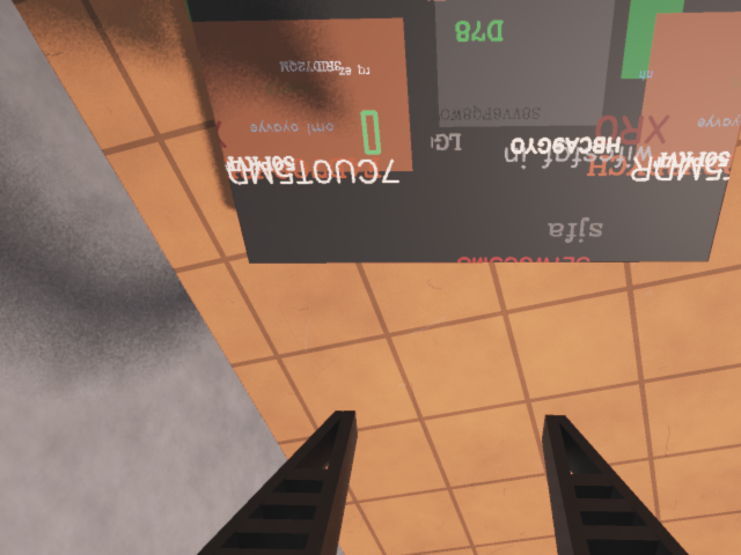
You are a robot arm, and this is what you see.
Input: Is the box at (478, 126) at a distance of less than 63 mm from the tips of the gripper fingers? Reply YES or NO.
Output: NO
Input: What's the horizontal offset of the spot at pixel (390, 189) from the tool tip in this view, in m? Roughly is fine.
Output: 0.02 m left
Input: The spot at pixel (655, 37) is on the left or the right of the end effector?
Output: right
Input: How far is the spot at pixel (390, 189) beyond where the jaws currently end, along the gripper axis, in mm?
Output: about 104 mm
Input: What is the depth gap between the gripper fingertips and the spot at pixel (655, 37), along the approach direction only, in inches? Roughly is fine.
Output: about 4 in
